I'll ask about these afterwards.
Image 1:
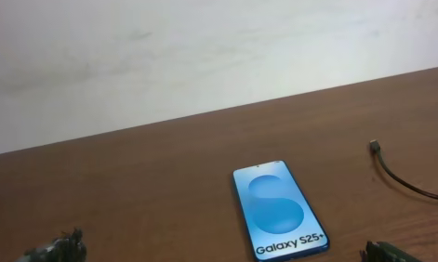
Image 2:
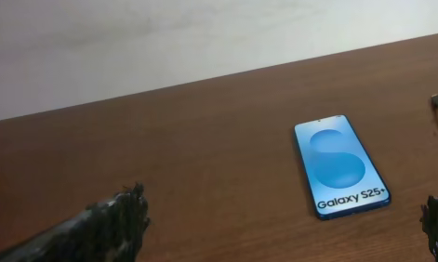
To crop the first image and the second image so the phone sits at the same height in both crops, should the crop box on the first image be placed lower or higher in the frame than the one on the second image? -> lower
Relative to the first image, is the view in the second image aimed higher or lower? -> lower
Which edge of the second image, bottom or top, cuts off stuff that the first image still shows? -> top
